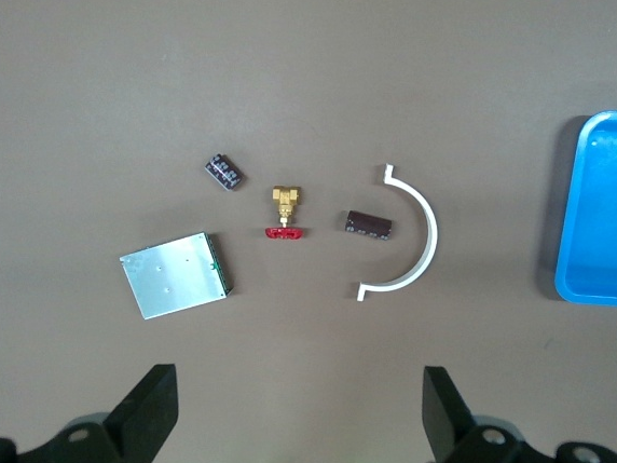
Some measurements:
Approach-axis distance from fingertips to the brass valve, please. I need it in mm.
425mm

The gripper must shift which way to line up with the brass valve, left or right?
left

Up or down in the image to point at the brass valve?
up

